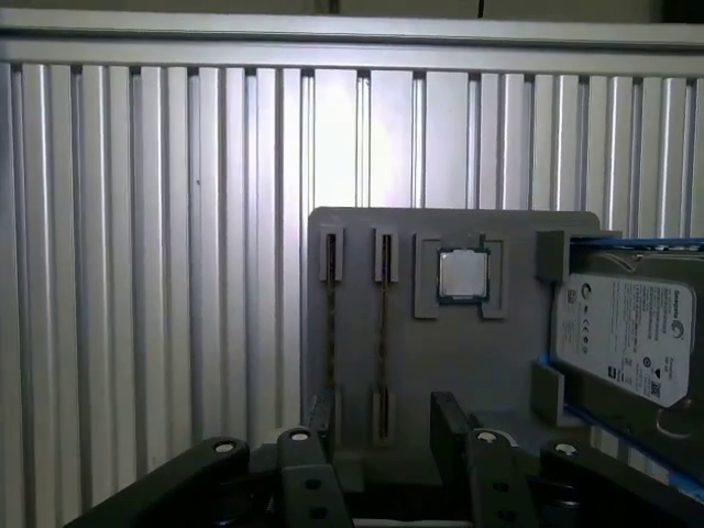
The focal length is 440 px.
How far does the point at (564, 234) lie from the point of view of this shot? 26.7 centimeters
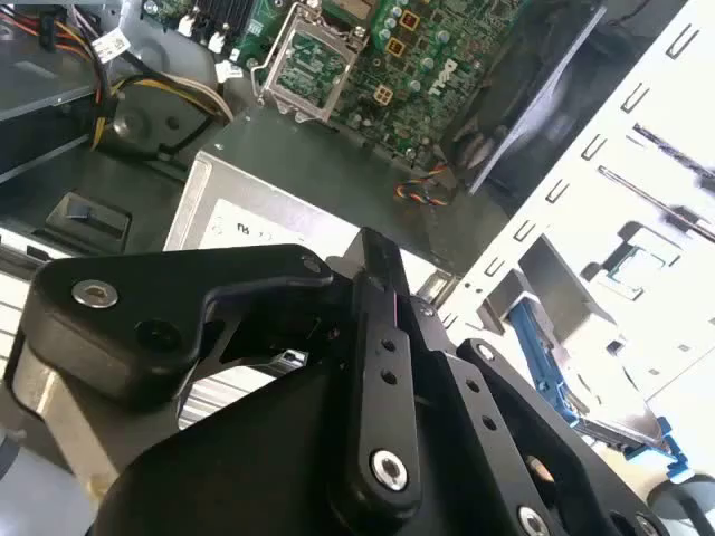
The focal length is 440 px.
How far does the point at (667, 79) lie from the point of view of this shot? 16.6 centimeters
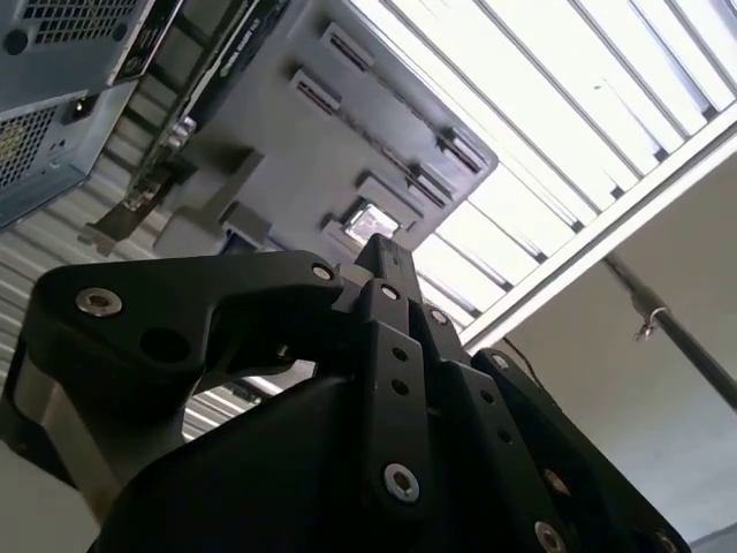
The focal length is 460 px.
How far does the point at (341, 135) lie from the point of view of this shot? 33.8 centimeters
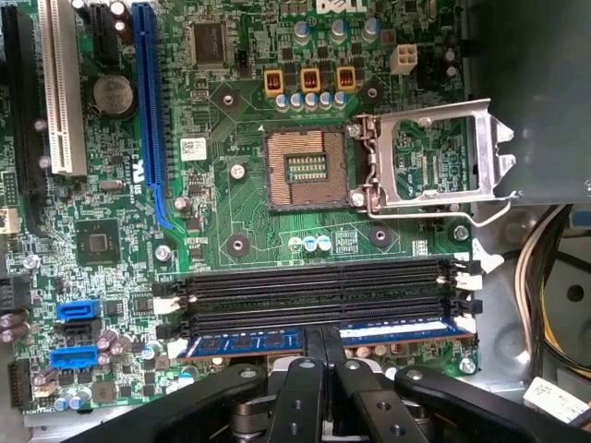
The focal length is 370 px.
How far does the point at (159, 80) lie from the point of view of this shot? 18.5 centimeters
